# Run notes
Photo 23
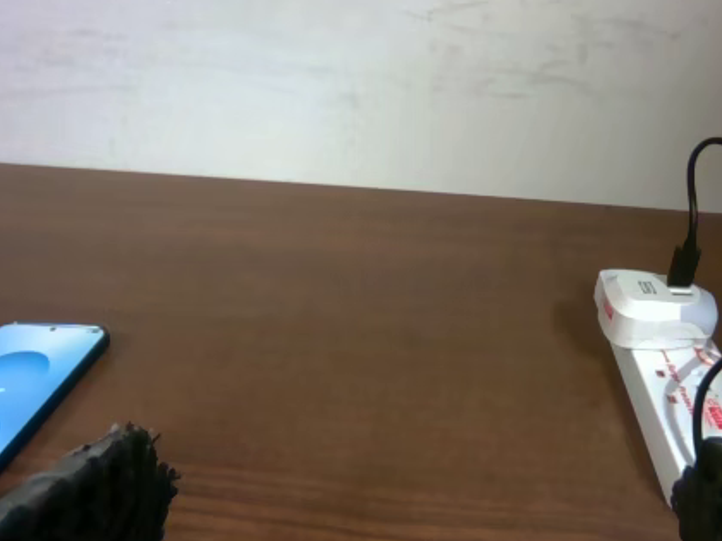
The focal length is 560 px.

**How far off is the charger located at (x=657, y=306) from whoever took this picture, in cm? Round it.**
33

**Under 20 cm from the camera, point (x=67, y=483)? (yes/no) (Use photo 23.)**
Yes.

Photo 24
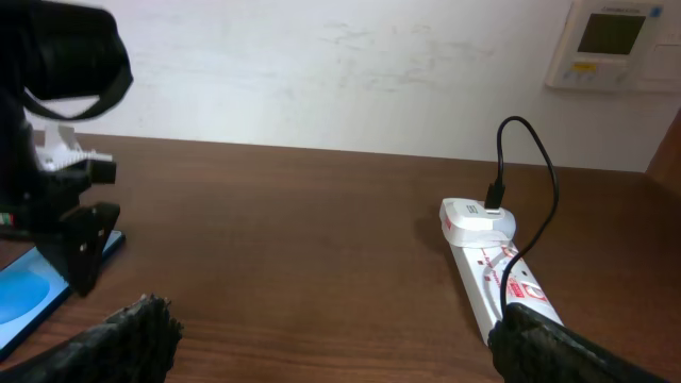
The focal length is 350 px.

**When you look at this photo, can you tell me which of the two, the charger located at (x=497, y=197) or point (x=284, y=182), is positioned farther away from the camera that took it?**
point (x=284, y=182)

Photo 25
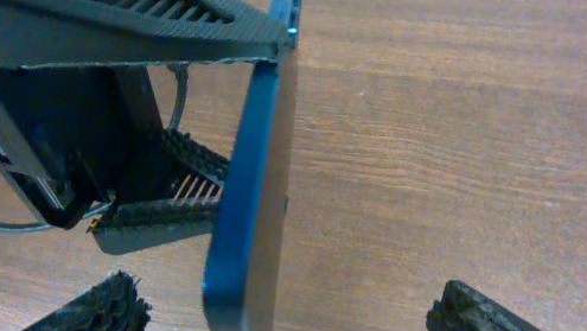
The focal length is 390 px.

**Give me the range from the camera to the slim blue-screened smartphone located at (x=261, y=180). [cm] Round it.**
8

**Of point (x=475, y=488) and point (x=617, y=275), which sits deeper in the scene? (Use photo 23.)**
point (x=617, y=275)

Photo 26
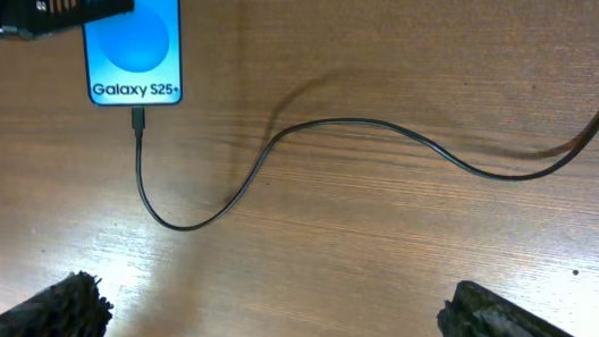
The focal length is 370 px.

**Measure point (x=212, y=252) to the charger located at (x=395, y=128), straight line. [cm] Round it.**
23

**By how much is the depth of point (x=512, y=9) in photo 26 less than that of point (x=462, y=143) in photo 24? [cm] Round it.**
34

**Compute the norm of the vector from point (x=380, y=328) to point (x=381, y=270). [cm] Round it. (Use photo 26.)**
6

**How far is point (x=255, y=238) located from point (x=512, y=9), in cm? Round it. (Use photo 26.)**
30

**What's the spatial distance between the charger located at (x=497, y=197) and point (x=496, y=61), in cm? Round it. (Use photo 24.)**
30

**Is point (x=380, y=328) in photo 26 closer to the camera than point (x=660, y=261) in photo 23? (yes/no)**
Yes.

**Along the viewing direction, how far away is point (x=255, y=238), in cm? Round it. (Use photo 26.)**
38

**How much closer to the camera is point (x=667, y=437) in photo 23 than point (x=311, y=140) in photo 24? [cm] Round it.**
34

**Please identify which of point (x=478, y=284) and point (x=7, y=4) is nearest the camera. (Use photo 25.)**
point (x=7, y=4)

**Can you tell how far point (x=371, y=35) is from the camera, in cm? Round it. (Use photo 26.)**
31

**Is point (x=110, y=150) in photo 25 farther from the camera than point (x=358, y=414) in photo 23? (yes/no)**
No.

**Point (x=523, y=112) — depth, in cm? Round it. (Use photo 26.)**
29

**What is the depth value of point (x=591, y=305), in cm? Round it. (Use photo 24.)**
33

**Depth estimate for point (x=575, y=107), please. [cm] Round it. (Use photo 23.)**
55

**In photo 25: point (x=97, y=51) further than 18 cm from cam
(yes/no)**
No.

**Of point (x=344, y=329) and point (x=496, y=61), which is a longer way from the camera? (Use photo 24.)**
point (x=496, y=61)

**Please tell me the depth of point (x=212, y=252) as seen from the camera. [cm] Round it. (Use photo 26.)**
40

